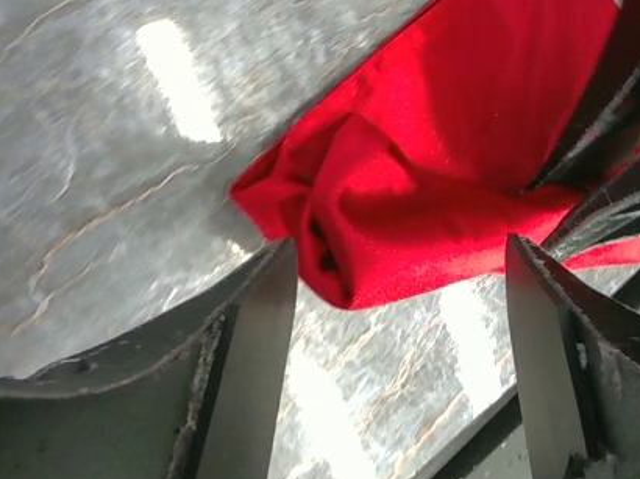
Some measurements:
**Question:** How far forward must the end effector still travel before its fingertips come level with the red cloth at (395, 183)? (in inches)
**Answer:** 2.1 inches.

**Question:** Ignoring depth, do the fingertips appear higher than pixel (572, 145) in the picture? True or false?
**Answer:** False.

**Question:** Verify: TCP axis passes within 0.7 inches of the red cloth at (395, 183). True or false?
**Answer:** False.

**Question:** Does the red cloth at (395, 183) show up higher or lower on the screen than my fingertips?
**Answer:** Higher.

